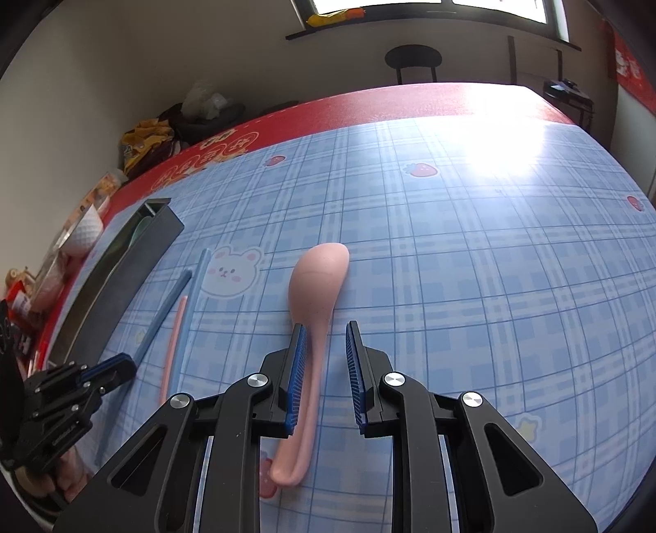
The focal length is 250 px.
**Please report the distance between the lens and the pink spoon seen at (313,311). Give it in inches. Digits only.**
5.2

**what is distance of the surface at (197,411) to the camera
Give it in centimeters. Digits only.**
6.6

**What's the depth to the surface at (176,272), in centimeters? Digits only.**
22.0

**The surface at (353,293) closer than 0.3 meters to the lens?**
yep

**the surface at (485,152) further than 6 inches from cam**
yep

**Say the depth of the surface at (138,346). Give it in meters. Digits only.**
0.178

